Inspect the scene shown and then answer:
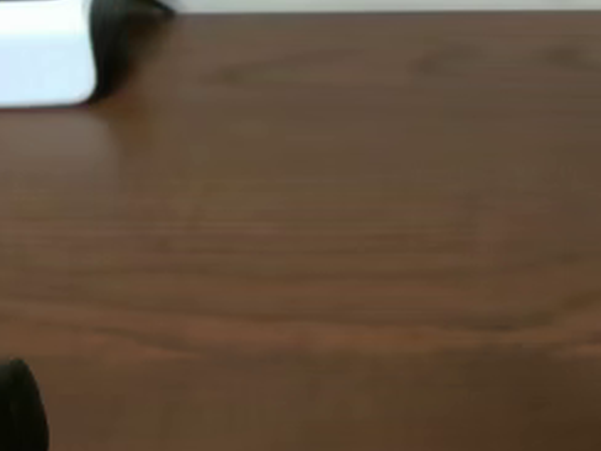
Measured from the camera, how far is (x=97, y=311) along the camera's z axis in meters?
0.367

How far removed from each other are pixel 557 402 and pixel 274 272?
0.139 metres

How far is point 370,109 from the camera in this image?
480 millimetres

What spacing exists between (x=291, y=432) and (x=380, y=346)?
0.168 ft

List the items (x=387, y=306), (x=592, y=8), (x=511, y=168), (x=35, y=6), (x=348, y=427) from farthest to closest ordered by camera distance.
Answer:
(x=592, y=8)
(x=35, y=6)
(x=511, y=168)
(x=387, y=306)
(x=348, y=427)

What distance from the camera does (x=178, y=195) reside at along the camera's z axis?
0.430 metres

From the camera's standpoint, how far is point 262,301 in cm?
35.9

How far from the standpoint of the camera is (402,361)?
12.64 inches

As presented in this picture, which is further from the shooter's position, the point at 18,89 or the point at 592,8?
the point at 592,8

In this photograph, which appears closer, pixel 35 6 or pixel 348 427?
pixel 348 427

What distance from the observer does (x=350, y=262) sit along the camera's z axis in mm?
372

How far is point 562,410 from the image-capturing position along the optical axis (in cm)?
29.2

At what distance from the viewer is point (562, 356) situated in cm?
31.1

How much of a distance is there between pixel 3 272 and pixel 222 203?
0.103m

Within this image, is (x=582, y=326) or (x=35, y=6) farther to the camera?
(x=35, y=6)

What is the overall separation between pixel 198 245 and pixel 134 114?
0.144 meters

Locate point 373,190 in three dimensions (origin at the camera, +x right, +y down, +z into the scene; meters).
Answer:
(0.039, -0.018, 0.414)

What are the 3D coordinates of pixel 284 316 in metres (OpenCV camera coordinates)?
(-0.005, 0.038, 0.350)

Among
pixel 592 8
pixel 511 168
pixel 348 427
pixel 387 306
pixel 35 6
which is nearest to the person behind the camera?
pixel 348 427

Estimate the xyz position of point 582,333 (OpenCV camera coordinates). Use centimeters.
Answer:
(11.5, 4.5, 31.9)

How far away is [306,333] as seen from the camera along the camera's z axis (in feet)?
1.117

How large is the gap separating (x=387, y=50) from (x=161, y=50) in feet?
0.523

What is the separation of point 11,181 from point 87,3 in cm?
11.4
